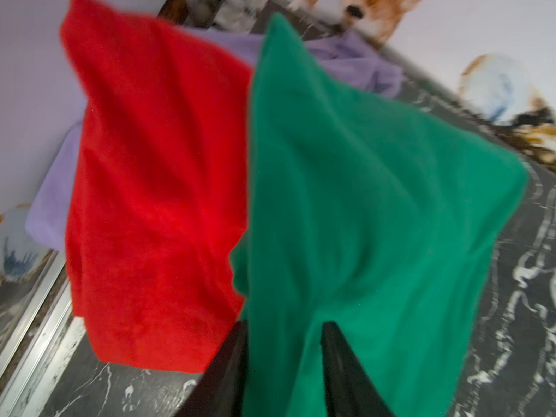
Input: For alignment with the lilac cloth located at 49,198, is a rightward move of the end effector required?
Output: No.
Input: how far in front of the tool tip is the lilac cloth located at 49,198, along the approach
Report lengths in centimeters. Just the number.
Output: 9.1
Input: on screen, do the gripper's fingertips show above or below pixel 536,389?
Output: Above.
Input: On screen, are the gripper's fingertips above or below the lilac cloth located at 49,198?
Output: Below.
